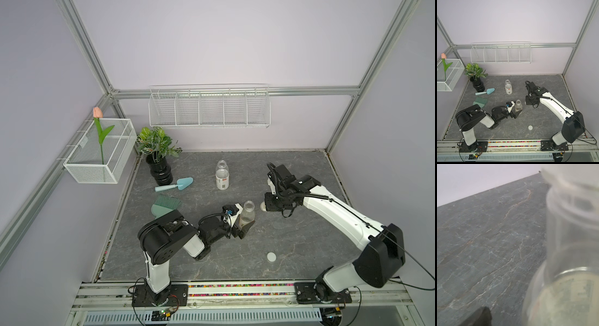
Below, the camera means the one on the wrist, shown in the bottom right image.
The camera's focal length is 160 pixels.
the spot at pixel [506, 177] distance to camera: 0.631 meters.
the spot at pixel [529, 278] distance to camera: 0.255 meters.
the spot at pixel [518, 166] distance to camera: 0.642 meters.
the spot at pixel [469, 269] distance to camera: 0.294 meters.
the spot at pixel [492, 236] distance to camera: 0.354 meters.
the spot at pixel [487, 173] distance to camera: 0.584 meters.
